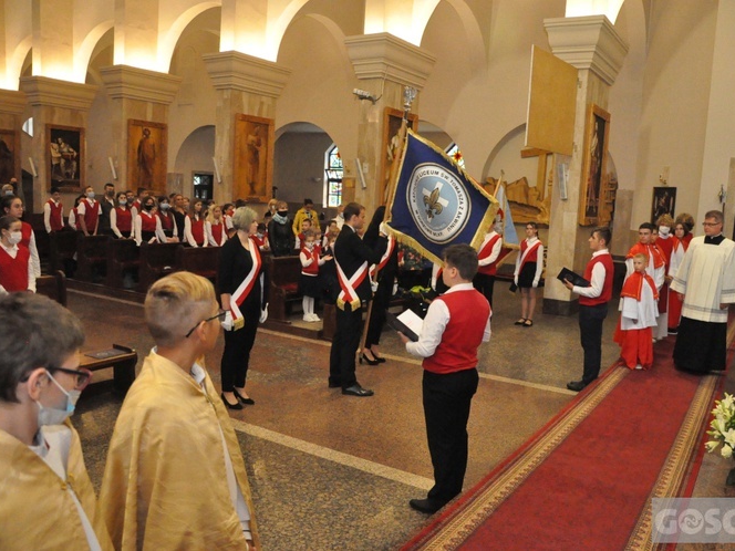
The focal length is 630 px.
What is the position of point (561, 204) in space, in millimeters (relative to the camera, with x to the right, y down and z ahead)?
(3405, -1251, 10992)

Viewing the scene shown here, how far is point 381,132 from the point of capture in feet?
36.8

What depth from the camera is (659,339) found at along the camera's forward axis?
906 cm

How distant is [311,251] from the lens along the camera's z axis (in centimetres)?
888

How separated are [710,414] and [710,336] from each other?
5.09ft

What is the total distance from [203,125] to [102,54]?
5.57m

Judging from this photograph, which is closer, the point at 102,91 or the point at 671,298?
the point at 671,298

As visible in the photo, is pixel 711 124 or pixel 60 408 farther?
pixel 711 124

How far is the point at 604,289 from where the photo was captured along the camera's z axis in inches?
249

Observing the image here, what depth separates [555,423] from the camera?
17.5 ft

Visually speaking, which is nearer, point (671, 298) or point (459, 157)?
point (671, 298)

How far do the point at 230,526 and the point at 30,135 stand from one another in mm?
29571

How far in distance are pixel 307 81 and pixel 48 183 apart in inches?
320

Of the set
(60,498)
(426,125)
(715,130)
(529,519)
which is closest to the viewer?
(60,498)

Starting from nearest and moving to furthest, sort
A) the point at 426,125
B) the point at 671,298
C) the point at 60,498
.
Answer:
the point at 60,498, the point at 671,298, the point at 426,125

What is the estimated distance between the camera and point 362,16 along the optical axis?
57.9ft

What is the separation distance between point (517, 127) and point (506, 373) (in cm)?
1095

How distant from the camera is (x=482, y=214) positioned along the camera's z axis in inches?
221

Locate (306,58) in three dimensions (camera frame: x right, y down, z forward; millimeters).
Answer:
(-1933, -6863, 20011)

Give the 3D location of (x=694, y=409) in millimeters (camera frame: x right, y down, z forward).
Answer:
(3049, 1254, 5816)

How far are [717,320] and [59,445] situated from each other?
6.99m

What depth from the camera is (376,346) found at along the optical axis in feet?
24.6

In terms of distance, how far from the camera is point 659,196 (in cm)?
1486
